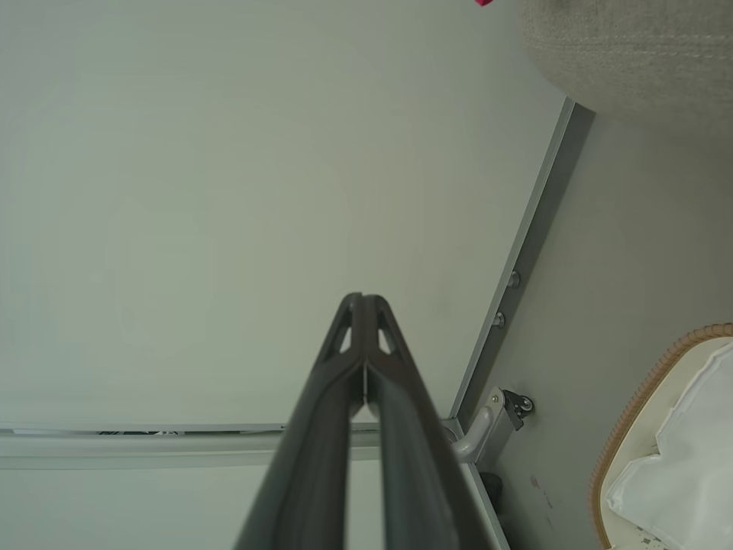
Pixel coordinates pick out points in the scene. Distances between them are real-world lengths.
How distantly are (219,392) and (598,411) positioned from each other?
2.359 ft

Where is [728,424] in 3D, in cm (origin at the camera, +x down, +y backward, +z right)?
(14.4, -35.8, 35.0)

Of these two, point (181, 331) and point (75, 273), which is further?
point (181, 331)

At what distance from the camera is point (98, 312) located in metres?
0.662

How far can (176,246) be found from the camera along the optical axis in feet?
2.052

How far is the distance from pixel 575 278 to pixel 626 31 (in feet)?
1.771

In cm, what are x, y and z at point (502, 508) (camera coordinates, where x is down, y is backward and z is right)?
(52.1, -83.7, 30.4)

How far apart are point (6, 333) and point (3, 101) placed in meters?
0.428

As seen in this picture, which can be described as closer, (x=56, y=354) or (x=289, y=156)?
(x=289, y=156)

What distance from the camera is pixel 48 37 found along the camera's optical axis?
458 millimetres

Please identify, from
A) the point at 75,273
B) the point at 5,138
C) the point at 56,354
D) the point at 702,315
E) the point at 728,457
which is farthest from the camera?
the point at 56,354

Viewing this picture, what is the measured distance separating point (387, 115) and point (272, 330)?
1.482 ft

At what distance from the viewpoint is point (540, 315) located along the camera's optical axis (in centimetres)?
75.3

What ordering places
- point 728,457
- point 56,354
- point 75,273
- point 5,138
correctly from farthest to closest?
1. point 56,354
2. point 75,273
3. point 5,138
4. point 728,457

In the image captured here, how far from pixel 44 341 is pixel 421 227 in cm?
74.9

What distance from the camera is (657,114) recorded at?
0.745ft

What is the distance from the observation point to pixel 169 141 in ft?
1.793

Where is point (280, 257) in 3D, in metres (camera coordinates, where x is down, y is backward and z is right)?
(-0.032, -0.669, -0.155)

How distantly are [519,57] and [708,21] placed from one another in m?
0.467

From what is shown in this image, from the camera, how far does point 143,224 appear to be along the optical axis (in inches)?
23.53

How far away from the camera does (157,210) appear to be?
1.943 ft

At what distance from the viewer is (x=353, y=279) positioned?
71.4 centimetres
